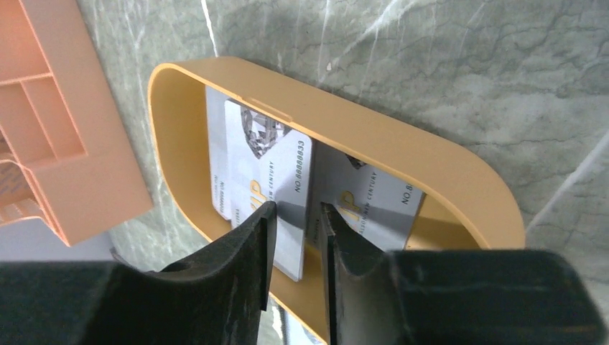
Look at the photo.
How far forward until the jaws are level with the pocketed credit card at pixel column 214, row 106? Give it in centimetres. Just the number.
4.5
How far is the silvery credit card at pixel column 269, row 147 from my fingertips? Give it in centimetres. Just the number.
3.3
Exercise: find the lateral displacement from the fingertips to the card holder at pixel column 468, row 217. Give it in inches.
right 1.8
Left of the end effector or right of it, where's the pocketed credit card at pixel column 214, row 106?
left
